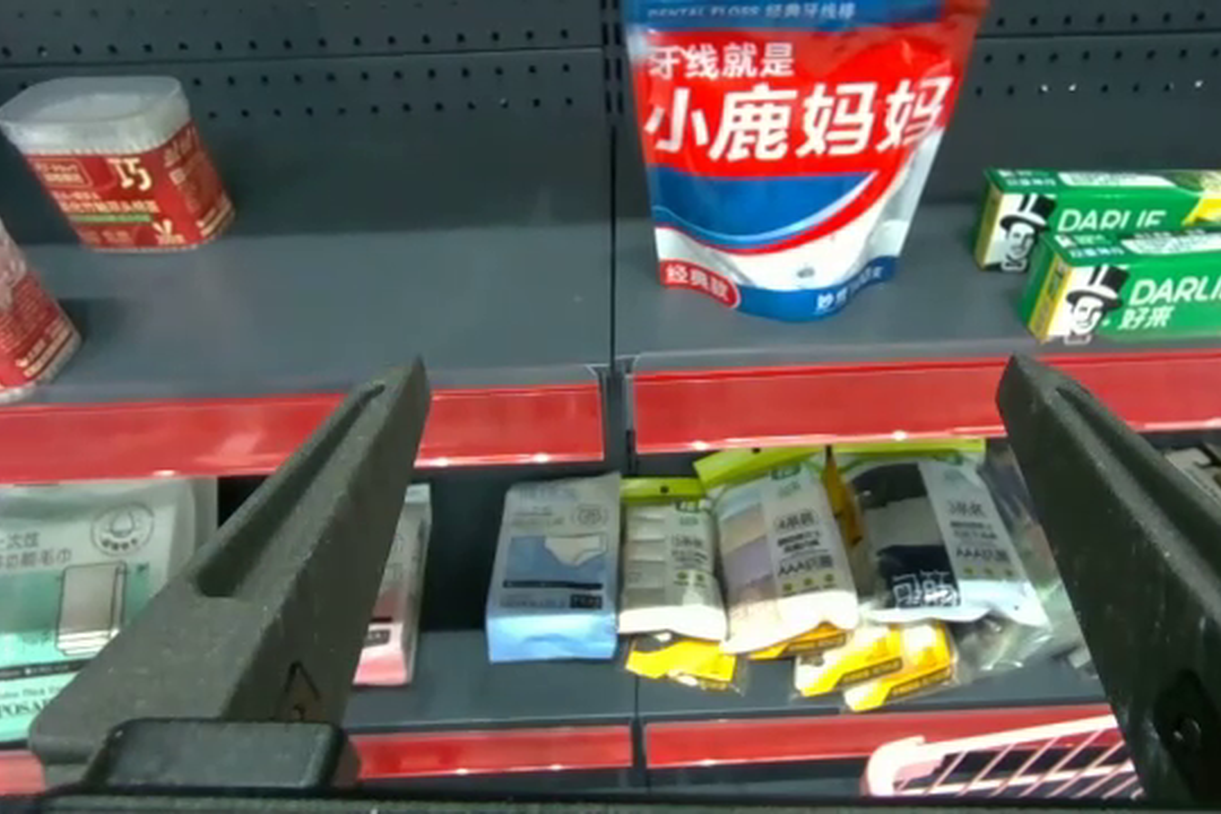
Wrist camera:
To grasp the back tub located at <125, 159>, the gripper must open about 90 millimetres.
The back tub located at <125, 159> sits 407 millimetres from the camera.
